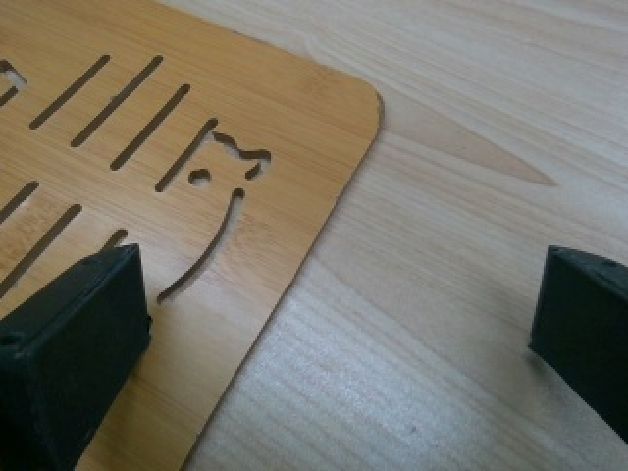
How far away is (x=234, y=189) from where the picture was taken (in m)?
0.115

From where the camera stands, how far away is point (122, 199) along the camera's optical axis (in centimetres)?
11.2

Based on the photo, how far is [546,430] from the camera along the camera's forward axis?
9.3cm

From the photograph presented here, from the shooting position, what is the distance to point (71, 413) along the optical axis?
0.060m

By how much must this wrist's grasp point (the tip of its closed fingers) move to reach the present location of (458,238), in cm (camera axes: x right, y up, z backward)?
(3.2, 0.6, -0.1)

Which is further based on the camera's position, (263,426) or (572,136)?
(572,136)

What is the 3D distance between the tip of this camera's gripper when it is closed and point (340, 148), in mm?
33

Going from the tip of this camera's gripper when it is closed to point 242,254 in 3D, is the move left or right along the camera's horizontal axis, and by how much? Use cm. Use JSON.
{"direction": "left", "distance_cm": 2.4}

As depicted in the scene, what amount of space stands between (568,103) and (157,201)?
5.11 inches

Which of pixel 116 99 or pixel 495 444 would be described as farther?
pixel 116 99

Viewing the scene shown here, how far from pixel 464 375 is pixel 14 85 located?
0.153 meters

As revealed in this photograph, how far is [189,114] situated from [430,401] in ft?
0.329

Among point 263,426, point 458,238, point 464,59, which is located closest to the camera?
point 263,426

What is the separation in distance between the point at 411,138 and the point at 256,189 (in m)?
0.049

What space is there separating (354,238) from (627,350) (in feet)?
0.201

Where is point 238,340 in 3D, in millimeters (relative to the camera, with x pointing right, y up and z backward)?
(-17, -24, -97)

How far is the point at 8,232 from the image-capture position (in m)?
0.106

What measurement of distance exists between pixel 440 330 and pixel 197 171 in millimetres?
76

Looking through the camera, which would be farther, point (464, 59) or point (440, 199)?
point (464, 59)

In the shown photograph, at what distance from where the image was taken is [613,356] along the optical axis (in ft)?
0.227

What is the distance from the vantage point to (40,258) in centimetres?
10.3

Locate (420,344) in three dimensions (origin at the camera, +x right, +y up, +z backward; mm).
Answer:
(25, -25, -100)

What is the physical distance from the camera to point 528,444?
0.301 ft

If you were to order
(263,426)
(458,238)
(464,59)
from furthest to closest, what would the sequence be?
(464,59) → (458,238) → (263,426)

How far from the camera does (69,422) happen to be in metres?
0.060

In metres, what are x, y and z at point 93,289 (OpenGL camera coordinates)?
(-0.035, -0.008, -0.066)

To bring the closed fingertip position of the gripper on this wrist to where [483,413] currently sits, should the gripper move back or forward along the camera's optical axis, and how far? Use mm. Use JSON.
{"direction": "back", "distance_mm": 19}
